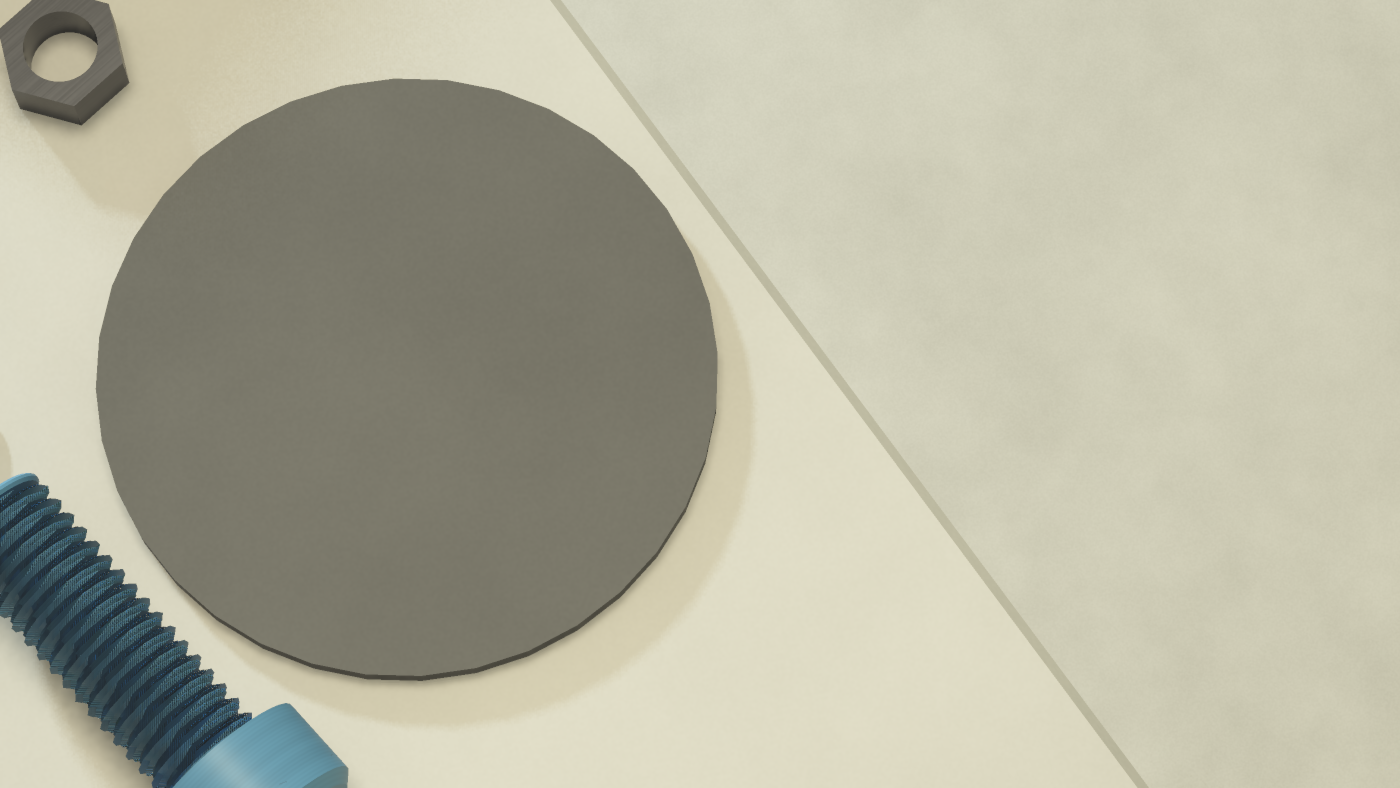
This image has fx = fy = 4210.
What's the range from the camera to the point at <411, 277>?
roughly 713 millimeters

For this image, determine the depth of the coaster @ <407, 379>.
roughly 708 millimeters

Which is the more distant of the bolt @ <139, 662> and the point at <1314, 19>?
the point at <1314, 19>

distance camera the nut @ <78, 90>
roughly 715 millimeters

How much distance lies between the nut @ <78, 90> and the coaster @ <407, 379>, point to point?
roughly 75 millimeters

